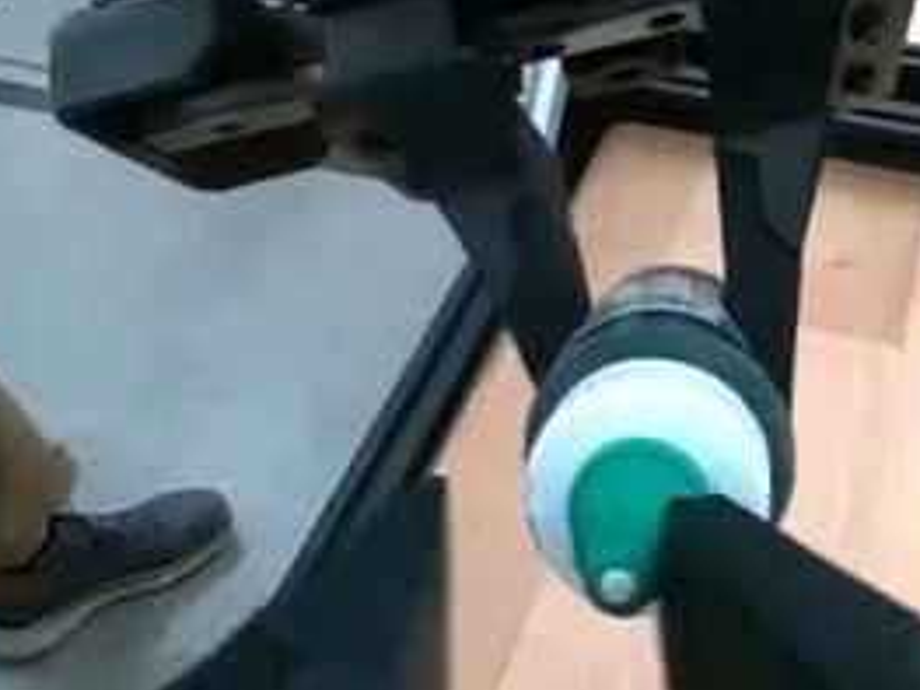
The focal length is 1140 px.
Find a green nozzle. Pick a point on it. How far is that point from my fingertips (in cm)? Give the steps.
Where the fingertips would meet: at (566, 525), depth ~ 10.9 cm
Green nozzle: at (638, 478), depth ~ 10.3 cm
Forward = object depth - fingertip depth = 10.3 - 10.9 = -0.6 cm
Right of the fingertips ~ 0.6 cm
Down from the fingertips ~ -0.5 cm
Straight-line distance = sqrt(forward**2 + right**2 + down**2) = sqrt((-0.6)**2 + 0.6**2 + (-0.5)**2) = 1.0 cm
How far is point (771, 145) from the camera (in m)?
0.170
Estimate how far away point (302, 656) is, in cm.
7.0
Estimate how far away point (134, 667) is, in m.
1.265
